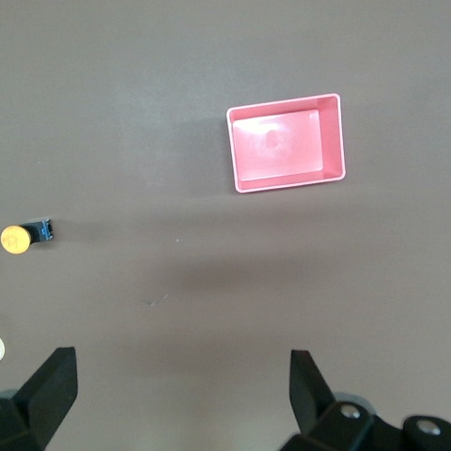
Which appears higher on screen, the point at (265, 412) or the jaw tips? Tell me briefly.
The jaw tips are higher in the photo.
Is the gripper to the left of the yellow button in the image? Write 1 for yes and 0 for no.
0
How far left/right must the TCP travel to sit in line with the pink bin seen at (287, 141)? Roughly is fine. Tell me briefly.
Looks like 13 cm to the right.
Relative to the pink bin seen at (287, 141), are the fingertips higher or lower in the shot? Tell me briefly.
The fingertips are lower in the shot.
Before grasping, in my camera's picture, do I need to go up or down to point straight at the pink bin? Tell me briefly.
Up, in the camera frame.
